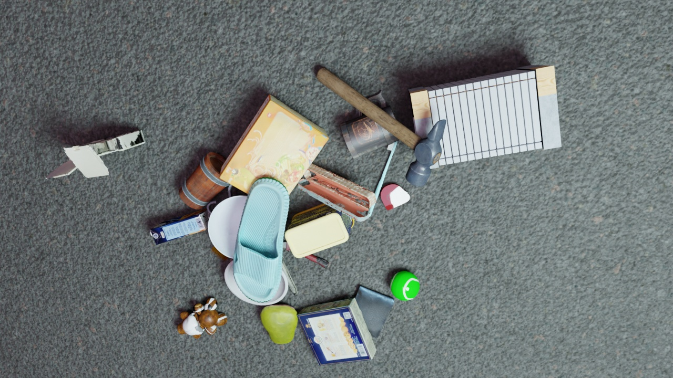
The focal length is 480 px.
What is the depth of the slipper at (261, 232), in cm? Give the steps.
Opposite edges: (268, 178), (253, 300)
Actual size across the line of sight ≈ 25.3 cm
Apparent size = √((268 − 253)² + (300 − 178)²) = 123 px
Distance = focal length × actual size ÷ apparent size = 480 × 25.3 ÷ 123 = 98.7 cm
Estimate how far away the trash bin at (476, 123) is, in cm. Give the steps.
Opposite edges: (414, 127), (557, 103)
Actual size across the line of sight ≈ 27.9 cm
Apparent size = √((557 − 414)² + (127 − 103)²) = 145 px
Distance = focal length × actual size ÷ apparent size = 480 × 27.9 ÷ 145 = 92.4 cm
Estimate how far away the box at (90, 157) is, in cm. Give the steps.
Opposite edges: (47, 177), (142, 131)
Actual size across the line of sight ≈ 22.4 cm
Apparent size = √((142 − 47)² + (177 − 131)²) = 106 px
Distance = focal length × actual size ÷ apparent size = 480 × 22.4 ÷ 106 = 101.4 cm
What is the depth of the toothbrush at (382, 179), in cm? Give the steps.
Opposite edges: (393, 142), (369, 218)
Actual size across the line of sight ≈ 17.4 cm
Apparent size = √((393 − 369)² + (218 − 142)²) = 80 px
Distance = focal length × actual size ÷ apparent size = 480 × 17.4 ÷ 80 = 104.4 cm
